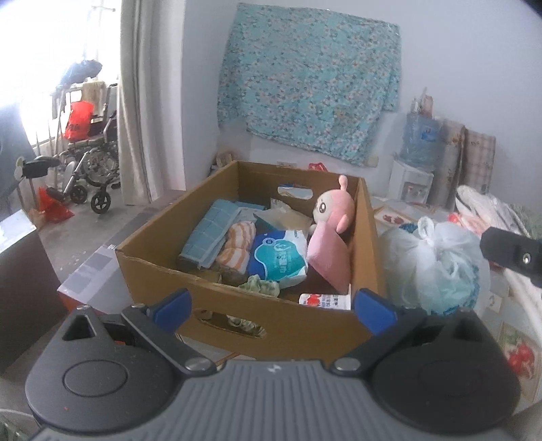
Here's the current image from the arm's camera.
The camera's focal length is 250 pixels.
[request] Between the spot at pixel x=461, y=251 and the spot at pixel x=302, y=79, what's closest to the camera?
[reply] The spot at pixel x=461, y=251.
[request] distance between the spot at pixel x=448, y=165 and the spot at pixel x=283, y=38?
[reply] 5 ft.
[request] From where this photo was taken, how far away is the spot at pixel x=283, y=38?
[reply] 5 ft.
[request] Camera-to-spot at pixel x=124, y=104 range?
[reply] 4 ft.
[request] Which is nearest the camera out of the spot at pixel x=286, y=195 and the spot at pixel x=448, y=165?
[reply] The spot at pixel x=286, y=195.
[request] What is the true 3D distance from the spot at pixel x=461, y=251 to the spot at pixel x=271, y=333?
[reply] 1 ft.
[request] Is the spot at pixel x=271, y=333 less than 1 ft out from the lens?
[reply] Yep.
